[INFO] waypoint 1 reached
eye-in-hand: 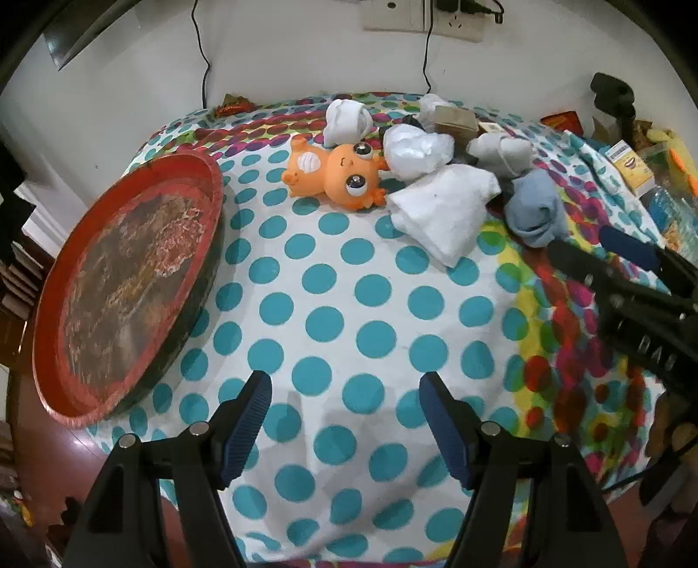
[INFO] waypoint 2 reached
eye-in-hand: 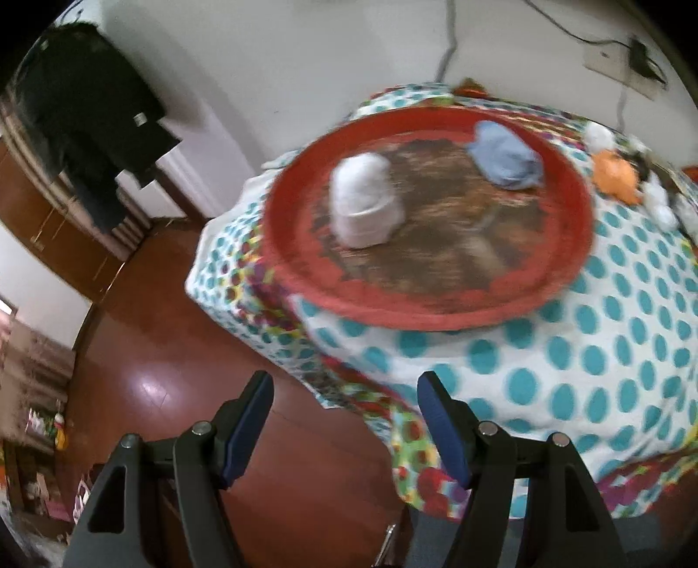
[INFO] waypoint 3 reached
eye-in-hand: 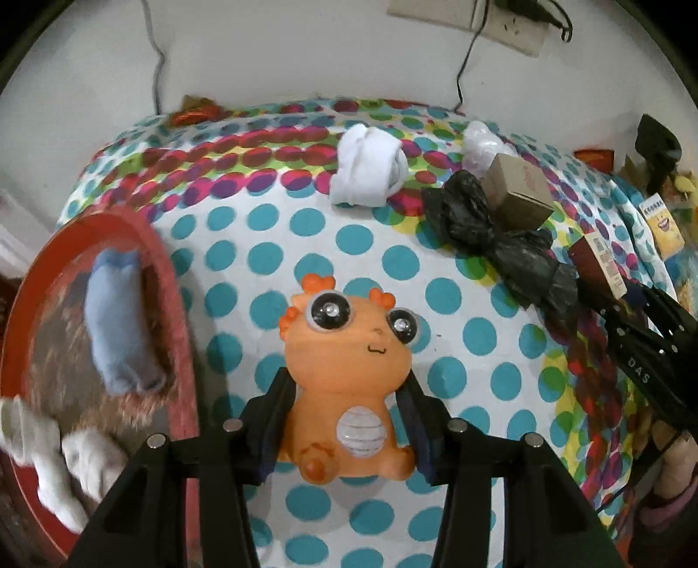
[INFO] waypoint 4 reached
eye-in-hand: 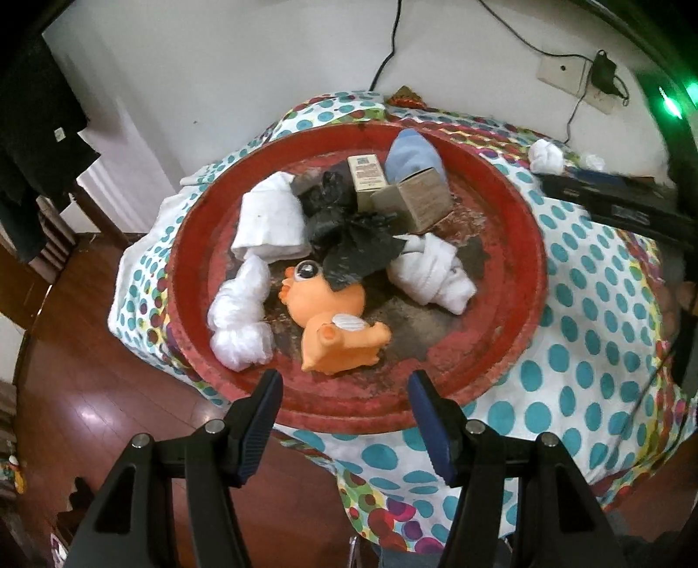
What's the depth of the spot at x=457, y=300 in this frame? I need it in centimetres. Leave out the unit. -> 17.8
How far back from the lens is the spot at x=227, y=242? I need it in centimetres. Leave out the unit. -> 24.5
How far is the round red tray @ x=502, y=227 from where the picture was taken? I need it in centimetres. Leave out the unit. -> 21.9
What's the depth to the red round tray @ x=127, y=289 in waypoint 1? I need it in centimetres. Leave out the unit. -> 20.3
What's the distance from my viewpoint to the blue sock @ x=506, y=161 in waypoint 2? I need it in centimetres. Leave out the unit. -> 19.9
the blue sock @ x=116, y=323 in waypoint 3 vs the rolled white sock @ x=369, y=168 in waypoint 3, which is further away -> rolled white sock
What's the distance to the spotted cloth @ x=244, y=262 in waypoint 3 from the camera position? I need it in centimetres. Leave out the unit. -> 16.6
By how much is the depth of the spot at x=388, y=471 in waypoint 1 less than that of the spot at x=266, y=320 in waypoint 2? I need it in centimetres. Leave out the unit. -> 19.5
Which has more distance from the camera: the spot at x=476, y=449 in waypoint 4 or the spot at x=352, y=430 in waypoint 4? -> spot at x=352, y=430 in waypoint 4
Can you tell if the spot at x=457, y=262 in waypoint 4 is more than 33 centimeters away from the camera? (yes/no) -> no
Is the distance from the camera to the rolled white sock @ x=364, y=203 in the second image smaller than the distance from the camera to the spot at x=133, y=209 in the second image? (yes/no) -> yes
